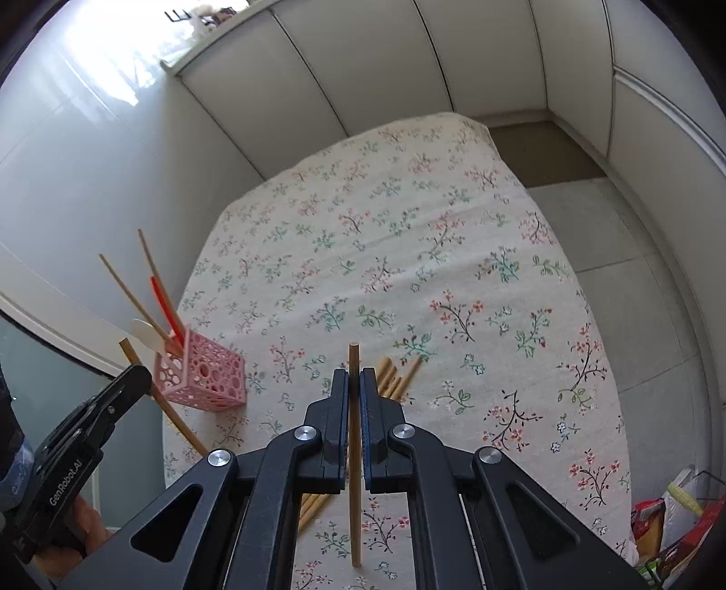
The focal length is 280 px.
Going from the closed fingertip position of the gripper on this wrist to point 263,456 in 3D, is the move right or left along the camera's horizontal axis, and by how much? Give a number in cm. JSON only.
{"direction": "left", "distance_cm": 2.8}

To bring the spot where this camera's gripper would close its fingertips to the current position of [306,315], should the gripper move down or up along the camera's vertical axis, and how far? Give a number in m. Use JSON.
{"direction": "up", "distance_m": 0.026}

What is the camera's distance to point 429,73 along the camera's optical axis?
0.65 meters

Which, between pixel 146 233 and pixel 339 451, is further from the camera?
pixel 146 233

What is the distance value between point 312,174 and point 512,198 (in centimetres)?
37.1

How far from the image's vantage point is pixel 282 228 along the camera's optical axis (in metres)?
0.46

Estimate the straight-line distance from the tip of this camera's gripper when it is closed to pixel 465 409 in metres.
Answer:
0.15

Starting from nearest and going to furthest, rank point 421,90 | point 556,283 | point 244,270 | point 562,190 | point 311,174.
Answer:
1. point 556,283
2. point 244,270
3. point 311,174
4. point 562,190
5. point 421,90

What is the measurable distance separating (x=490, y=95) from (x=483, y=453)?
3.634 feet

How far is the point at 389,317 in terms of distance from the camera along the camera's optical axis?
295 mm

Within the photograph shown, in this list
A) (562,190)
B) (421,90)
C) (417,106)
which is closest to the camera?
(562,190)

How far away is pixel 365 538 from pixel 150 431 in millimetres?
394

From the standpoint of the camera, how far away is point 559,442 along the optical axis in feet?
0.56

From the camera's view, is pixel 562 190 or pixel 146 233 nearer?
pixel 146 233

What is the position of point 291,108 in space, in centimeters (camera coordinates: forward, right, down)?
(77.4, -22.0, -69.3)

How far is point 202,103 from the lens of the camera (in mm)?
696

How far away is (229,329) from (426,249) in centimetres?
30.5

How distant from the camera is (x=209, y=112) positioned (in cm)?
73.7

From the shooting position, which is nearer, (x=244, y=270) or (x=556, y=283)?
(x=556, y=283)

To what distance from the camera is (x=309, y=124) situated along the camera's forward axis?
837 millimetres

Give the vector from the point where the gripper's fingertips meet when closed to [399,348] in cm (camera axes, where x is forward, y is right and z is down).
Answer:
(14.7, 4.4, 0.6)

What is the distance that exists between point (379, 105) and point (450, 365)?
91.5 centimetres

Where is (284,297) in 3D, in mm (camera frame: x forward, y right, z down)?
(381, -98, -13)

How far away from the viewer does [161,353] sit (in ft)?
0.93

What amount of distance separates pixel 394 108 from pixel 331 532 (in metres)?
1.09

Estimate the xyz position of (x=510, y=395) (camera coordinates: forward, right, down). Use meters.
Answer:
(0.210, 0.137, 0.079)

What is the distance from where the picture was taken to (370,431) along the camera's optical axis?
0.08 metres
